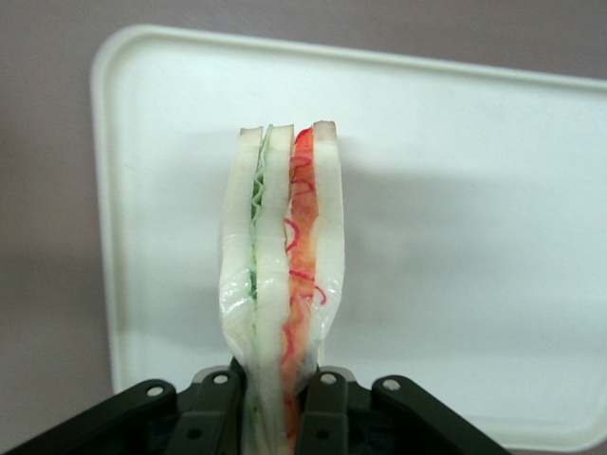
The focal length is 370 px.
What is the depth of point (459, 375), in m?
0.278
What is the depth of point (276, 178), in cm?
15.5
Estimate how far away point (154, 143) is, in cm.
22.0
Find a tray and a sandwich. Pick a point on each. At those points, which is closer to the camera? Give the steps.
Tray: pixel (473, 209), depth ≈ 23.8 cm
Sandwich: pixel (282, 284), depth ≈ 13.6 cm
Compare the depths: 13.6 < 23.8
Closer to the camera: sandwich
